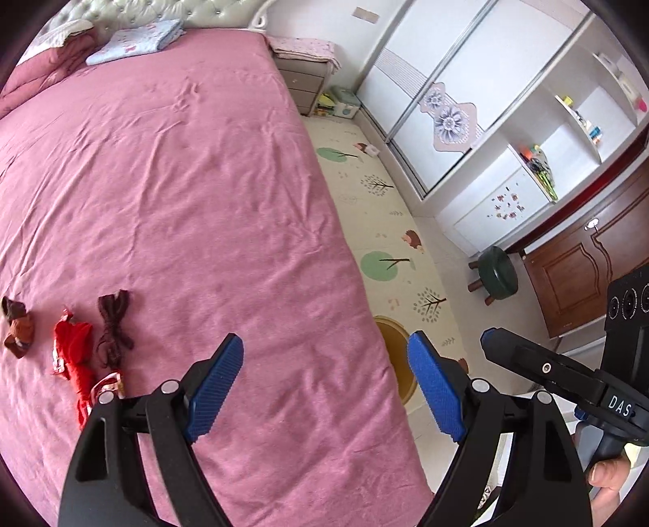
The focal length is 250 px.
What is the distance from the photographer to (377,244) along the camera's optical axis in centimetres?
121.0

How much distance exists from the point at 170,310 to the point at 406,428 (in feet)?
1.302

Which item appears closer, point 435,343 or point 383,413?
point 383,413

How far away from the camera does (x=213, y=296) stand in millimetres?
318

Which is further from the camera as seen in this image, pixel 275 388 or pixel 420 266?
pixel 420 266

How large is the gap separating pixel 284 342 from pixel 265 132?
468mm

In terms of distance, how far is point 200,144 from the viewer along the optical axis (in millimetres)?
424

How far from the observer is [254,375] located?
0.292 m

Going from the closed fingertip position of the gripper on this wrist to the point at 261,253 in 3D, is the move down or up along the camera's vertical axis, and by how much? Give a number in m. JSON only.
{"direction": "up", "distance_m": 0.062}

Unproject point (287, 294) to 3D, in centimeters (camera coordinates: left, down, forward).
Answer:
(5.6, 3.4, 36.4)

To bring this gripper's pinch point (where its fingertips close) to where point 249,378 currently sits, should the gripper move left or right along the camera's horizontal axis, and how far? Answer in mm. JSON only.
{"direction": "left", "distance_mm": 97}

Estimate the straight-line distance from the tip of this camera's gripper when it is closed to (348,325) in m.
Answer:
0.258

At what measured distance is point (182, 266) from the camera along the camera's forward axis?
0.317 meters

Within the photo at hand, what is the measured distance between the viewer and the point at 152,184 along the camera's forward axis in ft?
1.138

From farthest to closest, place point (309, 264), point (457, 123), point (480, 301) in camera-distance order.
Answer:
point (480, 301), point (457, 123), point (309, 264)

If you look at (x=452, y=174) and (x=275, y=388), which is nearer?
(x=275, y=388)

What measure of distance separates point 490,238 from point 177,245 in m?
1.620

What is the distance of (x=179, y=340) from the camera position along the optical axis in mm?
274

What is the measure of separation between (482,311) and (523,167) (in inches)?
36.21

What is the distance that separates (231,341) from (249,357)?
219 millimetres

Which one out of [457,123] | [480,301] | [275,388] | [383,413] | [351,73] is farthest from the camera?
[351,73]

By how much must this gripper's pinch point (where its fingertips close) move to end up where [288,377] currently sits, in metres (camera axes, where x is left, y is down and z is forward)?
(0.049, 0.106, 0.177)

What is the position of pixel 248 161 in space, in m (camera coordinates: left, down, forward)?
(0.153, -0.217, 0.447)

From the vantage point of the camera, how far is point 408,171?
144.1cm

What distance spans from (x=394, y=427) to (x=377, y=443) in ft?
0.137

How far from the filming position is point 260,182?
1.427 feet

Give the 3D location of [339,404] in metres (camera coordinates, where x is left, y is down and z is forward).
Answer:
(-0.020, 0.187, 0.314)
